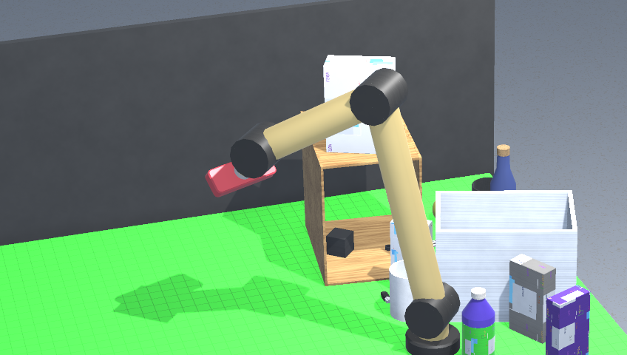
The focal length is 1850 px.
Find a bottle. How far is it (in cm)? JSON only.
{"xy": [478, 325], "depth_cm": 378.4}
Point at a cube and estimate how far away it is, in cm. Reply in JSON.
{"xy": [340, 242], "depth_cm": 428.0}
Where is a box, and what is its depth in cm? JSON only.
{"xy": [530, 296], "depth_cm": 389.8}
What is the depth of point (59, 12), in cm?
772.4
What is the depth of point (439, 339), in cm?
387.9
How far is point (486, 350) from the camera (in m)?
3.813
